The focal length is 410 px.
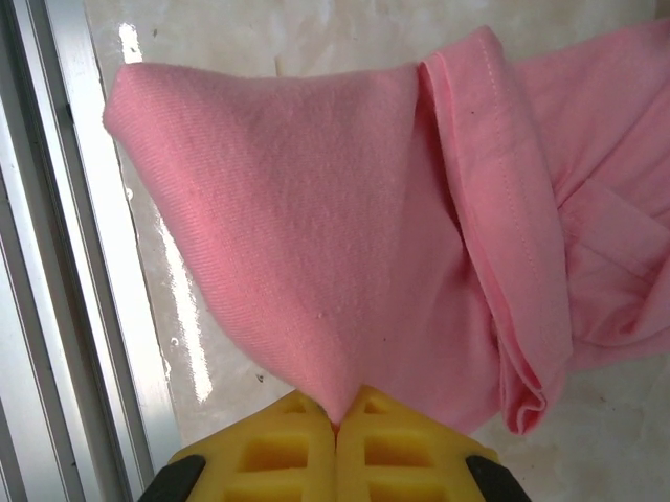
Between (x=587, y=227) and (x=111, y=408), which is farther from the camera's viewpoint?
(x=111, y=408)

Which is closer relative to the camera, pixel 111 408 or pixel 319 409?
pixel 319 409

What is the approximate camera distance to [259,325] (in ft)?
0.250

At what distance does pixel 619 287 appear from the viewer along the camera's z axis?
0.641 feet

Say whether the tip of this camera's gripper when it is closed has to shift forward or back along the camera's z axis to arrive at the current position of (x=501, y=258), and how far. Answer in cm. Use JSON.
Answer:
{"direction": "forward", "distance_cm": 8.4}

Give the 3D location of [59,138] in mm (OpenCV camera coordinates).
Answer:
(-134, -57, 198)

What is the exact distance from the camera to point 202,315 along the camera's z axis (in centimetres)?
20.7

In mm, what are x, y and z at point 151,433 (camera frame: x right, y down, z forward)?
(-96, 93, 214)

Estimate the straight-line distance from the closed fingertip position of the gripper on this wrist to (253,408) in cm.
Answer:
13.4

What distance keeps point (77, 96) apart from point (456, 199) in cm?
18.5

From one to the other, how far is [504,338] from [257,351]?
143 millimetres

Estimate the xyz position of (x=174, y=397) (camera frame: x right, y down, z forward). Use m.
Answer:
(-0.083, 0.073, 0.211)

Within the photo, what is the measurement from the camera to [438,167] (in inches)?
7.33

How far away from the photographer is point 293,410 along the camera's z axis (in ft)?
0.262

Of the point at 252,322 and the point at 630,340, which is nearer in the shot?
the point at 252,322

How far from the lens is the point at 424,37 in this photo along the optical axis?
193 millimetres

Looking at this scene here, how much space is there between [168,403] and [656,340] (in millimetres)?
246

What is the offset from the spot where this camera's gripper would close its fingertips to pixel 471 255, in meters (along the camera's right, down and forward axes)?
(0.061, -0.035, 0.093)

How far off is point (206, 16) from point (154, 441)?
0.214m

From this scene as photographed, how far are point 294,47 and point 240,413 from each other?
18.4cm

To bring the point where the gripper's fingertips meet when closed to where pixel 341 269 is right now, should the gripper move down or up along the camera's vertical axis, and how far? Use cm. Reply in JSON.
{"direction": "up", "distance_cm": 3.2}

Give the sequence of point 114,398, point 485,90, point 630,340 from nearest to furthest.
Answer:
point 485,90
point 630,340
point 114,398

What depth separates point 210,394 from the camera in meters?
0.211

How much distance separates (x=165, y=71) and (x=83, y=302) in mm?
176

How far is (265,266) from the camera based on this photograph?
7.6 centimetres

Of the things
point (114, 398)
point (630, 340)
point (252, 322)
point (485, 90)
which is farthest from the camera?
point (114, 398)

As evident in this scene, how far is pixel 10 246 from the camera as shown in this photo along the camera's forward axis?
7.95 inches
